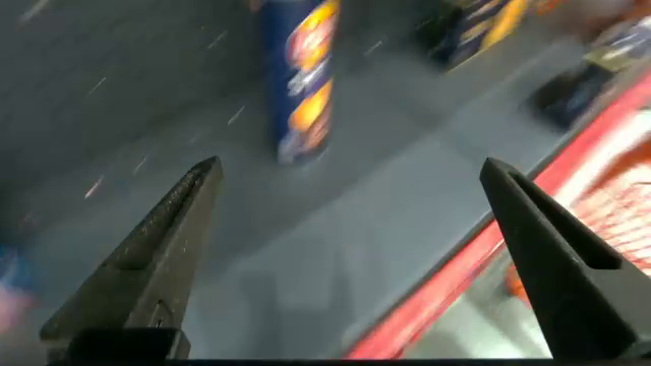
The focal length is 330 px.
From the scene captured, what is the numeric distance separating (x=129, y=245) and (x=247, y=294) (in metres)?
0.210

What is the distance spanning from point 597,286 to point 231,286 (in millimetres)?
257

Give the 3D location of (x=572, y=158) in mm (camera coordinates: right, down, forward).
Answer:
(297, -37, 399)

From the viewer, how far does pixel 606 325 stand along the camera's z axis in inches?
2.76

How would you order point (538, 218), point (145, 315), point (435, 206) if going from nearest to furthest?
point (145, 315) → point (538, 218) → point (435, 206)

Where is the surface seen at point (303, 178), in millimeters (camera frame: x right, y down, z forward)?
(-20, -10, 343)

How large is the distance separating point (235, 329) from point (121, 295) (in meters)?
0.214

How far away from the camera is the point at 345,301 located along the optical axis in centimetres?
28.0

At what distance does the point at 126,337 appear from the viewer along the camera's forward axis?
2.51 inches

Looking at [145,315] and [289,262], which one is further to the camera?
[289,262]

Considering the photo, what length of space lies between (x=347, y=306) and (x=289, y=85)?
0.649 feet

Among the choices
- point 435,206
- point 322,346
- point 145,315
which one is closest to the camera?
point 145,315

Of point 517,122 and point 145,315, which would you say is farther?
point 517,122

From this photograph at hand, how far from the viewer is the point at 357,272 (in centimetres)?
29.4

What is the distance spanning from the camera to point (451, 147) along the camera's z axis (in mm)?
380

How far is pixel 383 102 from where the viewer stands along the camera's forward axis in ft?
1.355

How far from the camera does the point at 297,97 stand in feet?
1.022

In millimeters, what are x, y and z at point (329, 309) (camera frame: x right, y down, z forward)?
(5, 99, 276)

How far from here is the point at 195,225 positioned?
10.1 cm

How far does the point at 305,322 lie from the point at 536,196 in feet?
0.697

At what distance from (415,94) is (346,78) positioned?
3.53 inches

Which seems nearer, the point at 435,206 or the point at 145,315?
the point at 145,315

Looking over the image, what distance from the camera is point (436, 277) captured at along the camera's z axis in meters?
0.303
